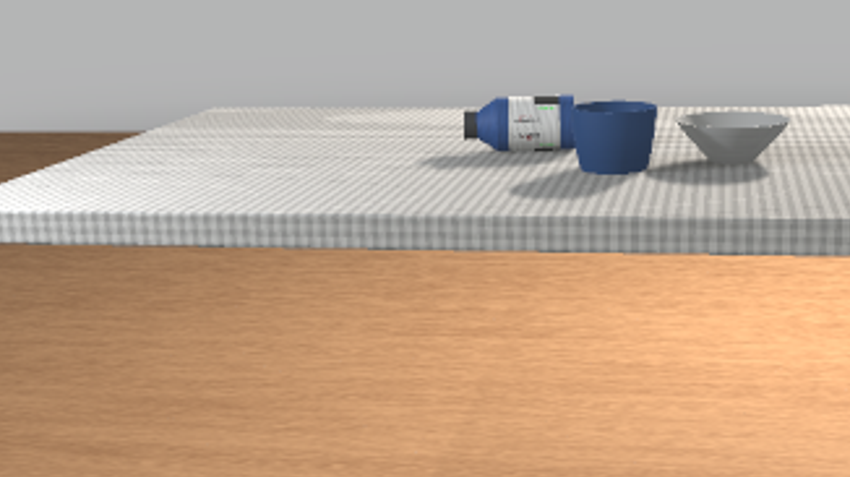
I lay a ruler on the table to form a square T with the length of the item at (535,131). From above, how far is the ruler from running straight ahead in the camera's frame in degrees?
4 degrees
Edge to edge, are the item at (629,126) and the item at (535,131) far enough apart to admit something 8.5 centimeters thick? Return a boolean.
false
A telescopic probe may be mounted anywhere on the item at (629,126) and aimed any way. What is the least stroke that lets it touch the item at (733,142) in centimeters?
2.5 centimeters
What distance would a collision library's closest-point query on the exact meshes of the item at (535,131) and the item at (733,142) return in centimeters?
10.5 centimeters
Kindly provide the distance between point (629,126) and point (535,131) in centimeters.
14.9 centimeters
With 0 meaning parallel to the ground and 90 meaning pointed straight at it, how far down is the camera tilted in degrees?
14 degrees
